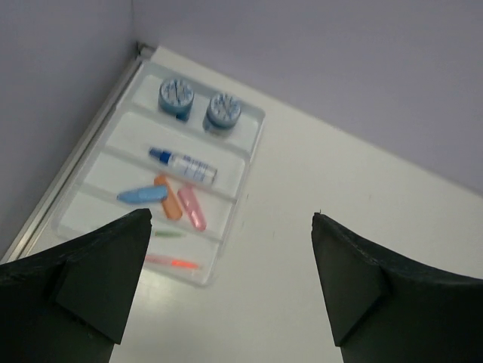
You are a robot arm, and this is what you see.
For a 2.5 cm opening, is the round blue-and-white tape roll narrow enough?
no

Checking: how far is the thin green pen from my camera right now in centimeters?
51.1 cm

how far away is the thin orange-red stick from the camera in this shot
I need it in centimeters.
49.7 cm

